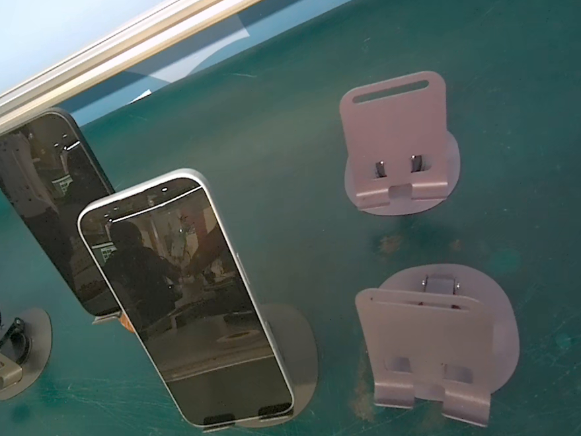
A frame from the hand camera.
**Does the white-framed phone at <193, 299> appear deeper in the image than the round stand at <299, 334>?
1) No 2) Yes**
1

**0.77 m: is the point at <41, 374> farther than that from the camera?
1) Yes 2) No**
2

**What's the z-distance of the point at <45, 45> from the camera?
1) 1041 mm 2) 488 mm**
2

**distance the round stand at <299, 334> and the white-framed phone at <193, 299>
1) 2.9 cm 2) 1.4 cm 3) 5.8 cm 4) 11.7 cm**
4

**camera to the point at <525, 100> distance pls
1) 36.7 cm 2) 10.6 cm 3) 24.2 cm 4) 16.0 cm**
1

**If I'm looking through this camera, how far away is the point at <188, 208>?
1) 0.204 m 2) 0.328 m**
1

